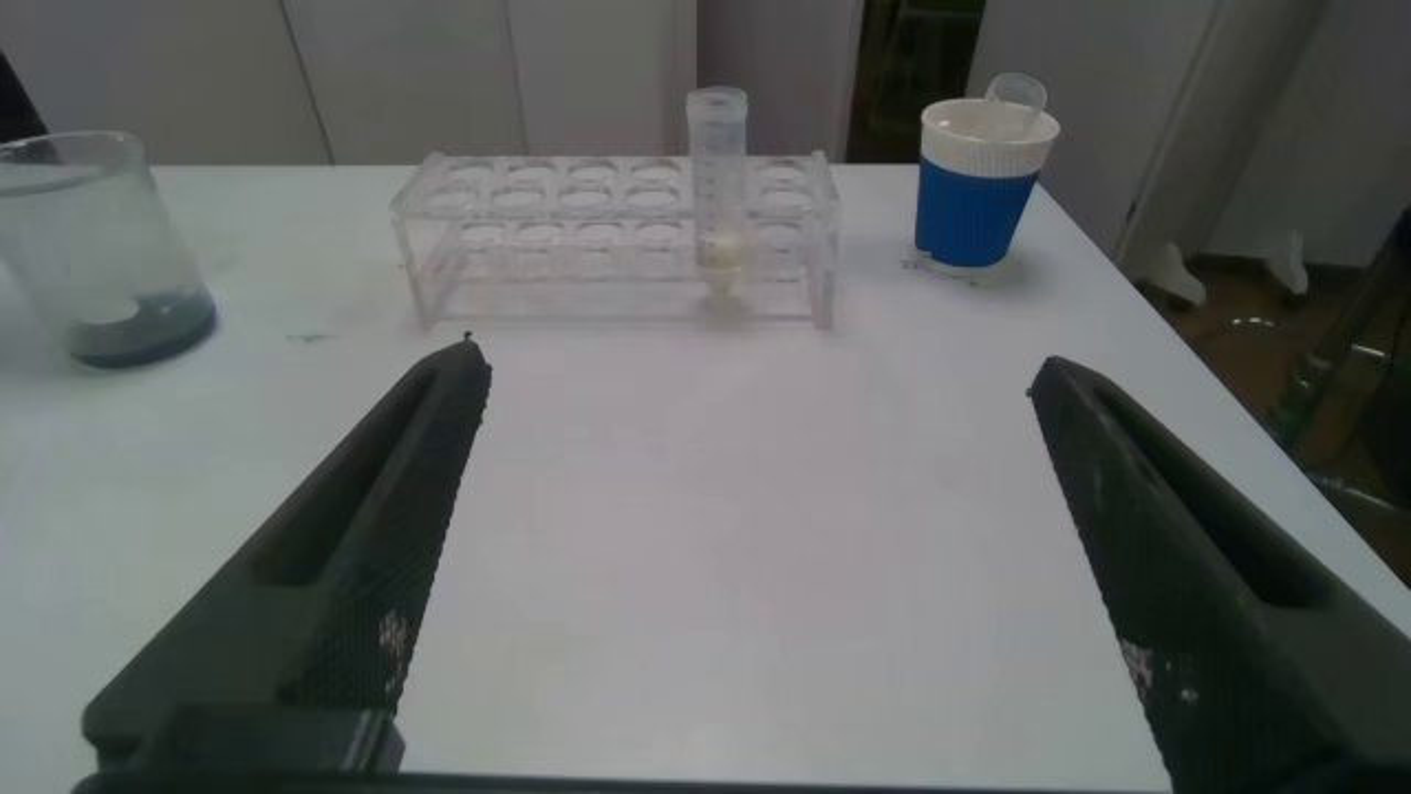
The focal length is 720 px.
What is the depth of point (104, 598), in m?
0.271
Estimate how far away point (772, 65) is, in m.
1.177
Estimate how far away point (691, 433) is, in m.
0.343
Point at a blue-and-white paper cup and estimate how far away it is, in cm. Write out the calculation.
Pixel: (977, 168)
Edges: (981, 269), (991, 102)
Span in the image = sqrt((991 - 981)^2 + (269 - 102)^2) = 167 px
Physical span: about 10.1 cm
Depth = focal length * physical span / span in the image = 720 * 10.1 / 167 = 43.5 cm
